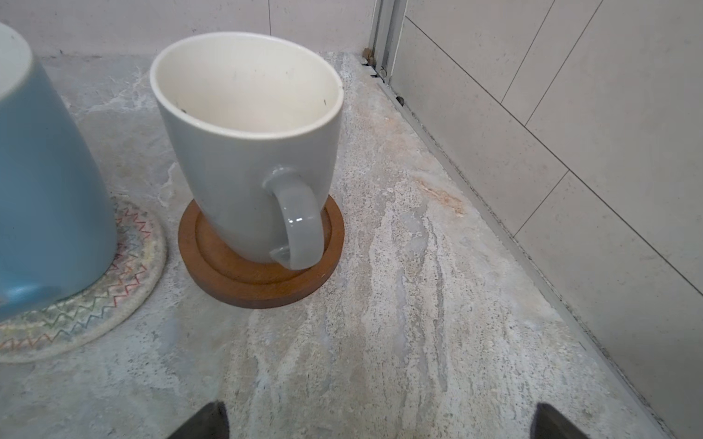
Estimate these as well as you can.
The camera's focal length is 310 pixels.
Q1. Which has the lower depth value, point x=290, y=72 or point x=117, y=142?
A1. point x=290, y=72

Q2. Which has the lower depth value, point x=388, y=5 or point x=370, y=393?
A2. point x=370, y=393

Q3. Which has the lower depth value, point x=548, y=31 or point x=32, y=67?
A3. point x=32, y=67

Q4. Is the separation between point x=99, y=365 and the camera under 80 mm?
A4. No

